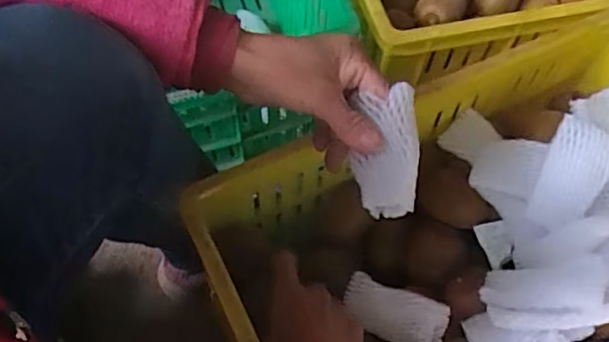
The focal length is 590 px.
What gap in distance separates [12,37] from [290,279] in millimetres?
269

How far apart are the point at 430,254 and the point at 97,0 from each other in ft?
1.13

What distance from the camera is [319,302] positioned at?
1.572 ft

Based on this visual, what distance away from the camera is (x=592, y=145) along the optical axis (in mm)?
482

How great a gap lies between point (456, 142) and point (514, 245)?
0.11 meters

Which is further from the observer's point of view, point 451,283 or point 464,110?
point 464,110

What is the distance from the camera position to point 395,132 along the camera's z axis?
0.41 metres

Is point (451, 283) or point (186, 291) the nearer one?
point (451, 283)

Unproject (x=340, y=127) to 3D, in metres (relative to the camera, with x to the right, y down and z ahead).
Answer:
(0.025, -0.030, 0.409)

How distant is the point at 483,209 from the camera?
52.7cm

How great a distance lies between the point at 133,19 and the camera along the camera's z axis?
37.1cm

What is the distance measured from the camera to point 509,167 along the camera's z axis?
0.53 m

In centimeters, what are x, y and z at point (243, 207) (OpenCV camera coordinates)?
(-5.4, 3.2, 52.9)

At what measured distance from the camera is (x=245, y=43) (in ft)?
1.30

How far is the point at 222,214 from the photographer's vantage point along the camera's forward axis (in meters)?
0.53

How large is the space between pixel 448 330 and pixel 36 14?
397 millimetres

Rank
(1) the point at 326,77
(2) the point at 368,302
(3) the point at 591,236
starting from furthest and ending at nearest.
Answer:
1. (2) the point at 368,302
2. (3) the point at 591,236
3. (1) the point at 326,77

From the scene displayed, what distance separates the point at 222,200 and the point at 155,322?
322 mm

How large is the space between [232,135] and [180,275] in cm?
20.5

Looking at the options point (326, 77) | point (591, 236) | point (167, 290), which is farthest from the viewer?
point (167, 290)

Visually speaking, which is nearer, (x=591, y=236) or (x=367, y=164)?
(x=367, y=164)

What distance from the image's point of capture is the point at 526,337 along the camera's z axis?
451 mm

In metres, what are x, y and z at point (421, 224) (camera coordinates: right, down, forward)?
(0.109, 0.050, 0.549)
